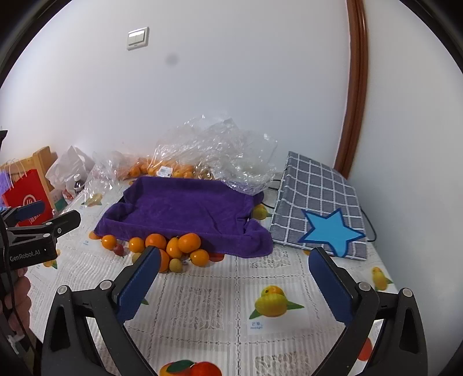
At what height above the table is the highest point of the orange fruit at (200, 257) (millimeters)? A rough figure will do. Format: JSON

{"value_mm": 26}

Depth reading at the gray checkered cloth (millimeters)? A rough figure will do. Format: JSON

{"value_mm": 471}

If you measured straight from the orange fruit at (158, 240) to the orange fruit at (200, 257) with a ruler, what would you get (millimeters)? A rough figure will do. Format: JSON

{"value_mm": 86}

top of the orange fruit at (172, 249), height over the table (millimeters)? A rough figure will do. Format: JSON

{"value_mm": 29}

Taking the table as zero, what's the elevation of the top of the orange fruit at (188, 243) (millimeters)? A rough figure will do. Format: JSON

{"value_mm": 48}

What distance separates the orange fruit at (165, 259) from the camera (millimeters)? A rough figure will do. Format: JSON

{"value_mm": 276}

